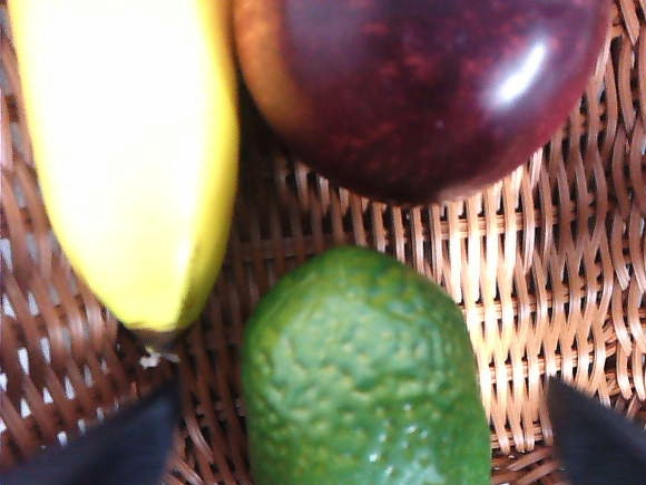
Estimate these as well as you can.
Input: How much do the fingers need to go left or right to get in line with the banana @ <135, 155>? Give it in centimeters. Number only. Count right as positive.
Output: -4.5
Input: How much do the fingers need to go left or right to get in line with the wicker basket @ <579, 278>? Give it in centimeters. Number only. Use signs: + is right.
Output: 6.4
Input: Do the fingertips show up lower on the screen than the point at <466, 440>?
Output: Nope.
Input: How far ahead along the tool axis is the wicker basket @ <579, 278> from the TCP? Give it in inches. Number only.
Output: 1.5
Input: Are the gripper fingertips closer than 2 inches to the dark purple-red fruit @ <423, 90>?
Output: Nope.
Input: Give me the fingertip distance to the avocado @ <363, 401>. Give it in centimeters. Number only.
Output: 3.2
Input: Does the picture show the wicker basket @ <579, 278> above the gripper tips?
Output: Yep.
